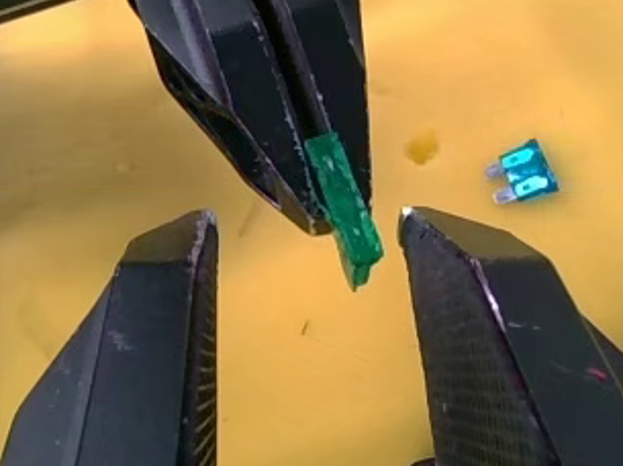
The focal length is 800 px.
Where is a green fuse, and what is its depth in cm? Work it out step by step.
Location: (352, 217)
Endpoints: (322, 133), (369, 275)
Size in the image = √((369 − 322)² + (275 − 133)²) = 150 px
Actual size ≈ 1.9 cm
Depth = focal length × actual size ÷ size in the image = 800 × 1.9 ÷ 150 = 10.1 cm
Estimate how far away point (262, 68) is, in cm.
11.1
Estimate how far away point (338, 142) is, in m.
0.104
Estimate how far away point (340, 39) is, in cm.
11.3
